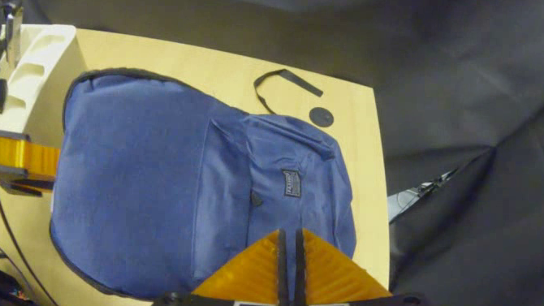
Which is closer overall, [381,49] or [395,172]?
[381,49]

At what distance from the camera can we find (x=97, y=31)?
23.18 inches

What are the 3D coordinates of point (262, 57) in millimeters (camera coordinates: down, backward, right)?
(-265, -614, -24)

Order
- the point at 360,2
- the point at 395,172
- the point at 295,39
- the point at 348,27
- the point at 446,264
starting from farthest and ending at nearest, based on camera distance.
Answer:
1. the point at 395,172
2. the point at 446,264
3. the point at 295,39
4. the point at 348,27
5. the point at 360,2

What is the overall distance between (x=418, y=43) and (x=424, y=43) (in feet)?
0.04

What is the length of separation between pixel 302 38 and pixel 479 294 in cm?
92.7

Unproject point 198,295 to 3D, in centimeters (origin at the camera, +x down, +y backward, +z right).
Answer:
(6.2, -8.6, -2.9)

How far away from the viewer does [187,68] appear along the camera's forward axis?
57.1 centimetres

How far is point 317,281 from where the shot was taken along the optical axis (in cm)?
9.7

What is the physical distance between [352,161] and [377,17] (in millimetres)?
333

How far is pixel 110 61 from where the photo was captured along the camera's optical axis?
0.54 m

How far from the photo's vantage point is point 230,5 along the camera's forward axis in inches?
18.70

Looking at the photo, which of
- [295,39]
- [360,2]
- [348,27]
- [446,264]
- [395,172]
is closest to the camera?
[360,2]

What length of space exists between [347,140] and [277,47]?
0.944ft

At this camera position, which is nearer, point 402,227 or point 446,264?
point 446,264

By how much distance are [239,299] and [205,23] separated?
61.7 centimetres

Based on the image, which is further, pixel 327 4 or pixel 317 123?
pixel 317 123

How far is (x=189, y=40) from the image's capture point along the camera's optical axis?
0.60m

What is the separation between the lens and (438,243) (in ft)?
2.45

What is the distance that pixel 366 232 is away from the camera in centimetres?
44.4

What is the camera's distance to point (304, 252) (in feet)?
0.41

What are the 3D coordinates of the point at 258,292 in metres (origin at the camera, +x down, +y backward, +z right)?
(0.061, -0.089, -0.006)

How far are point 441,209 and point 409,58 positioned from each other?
2.063ft
